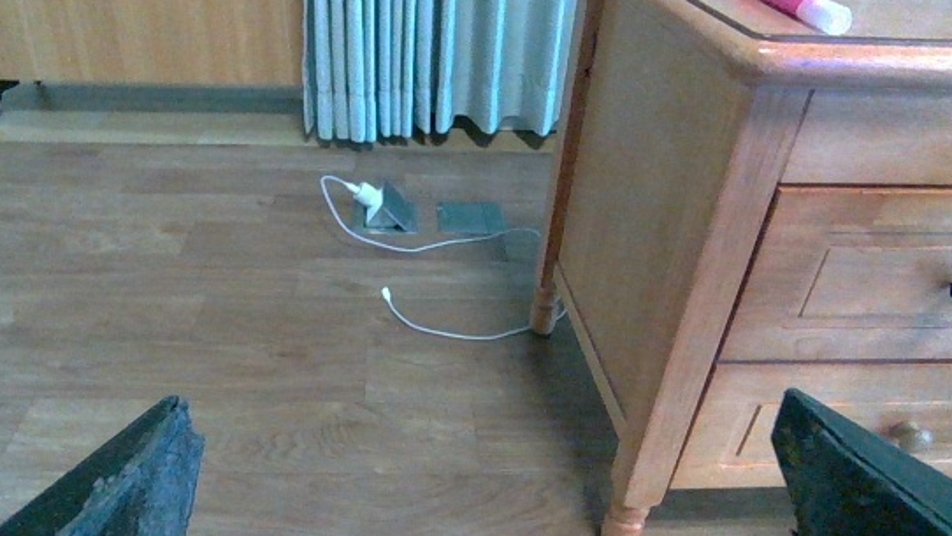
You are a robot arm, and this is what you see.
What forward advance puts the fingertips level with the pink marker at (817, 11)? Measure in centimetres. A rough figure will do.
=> 35 centimetres
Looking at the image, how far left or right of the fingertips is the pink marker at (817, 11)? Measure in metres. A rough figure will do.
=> right: 0.23 metres
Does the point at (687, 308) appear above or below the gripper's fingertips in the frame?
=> above
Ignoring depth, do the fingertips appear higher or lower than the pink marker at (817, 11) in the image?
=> lower
